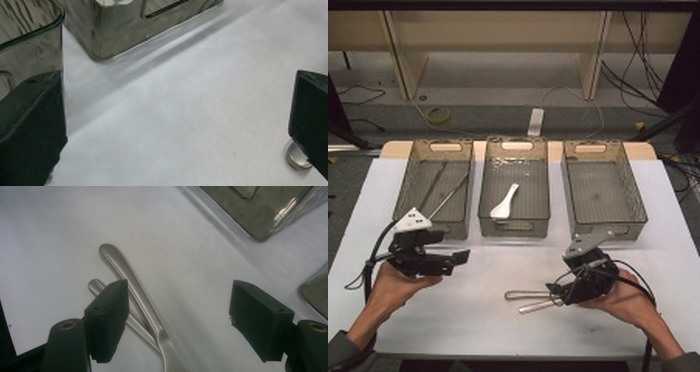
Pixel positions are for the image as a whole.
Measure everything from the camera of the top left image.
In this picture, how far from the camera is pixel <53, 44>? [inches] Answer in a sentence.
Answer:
Relative to the camera, pixel <53, 44> sits at a depth of 5.9 in.
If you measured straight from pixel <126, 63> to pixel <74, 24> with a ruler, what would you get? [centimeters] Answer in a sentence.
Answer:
The direct distance between pixel <126, 63> and pixel <74, 24> works out to 4.8 cm.
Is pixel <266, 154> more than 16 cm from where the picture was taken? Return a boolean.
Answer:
true
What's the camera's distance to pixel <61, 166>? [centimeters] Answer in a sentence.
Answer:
Looking through the camera, pixel <61, 166> is about 18.1 cm away.
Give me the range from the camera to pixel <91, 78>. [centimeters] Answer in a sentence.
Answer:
Pixel <91, 78> has a depth from the camera of 21.7 cm.
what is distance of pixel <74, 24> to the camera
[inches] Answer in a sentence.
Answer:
Along the camera's viewing axis, pixel <74, 24> is 8.6 in out.
